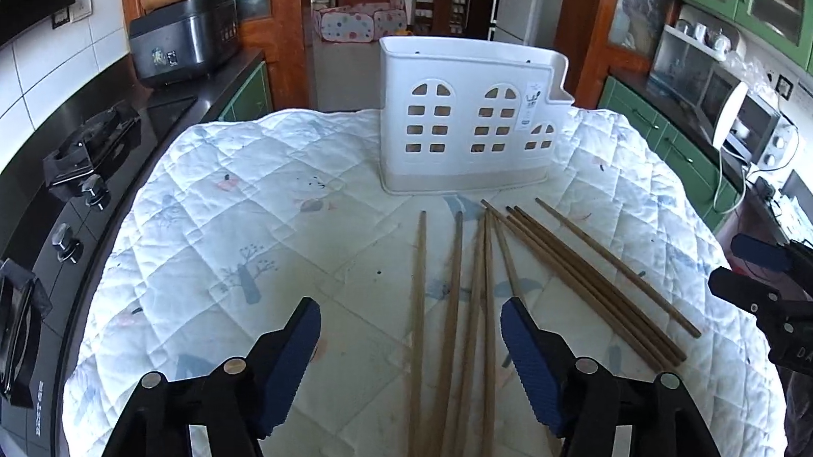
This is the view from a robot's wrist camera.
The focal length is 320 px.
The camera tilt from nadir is 42 deg.
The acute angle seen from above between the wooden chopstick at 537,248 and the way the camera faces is 64 deg.
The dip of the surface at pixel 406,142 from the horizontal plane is 90 deg.
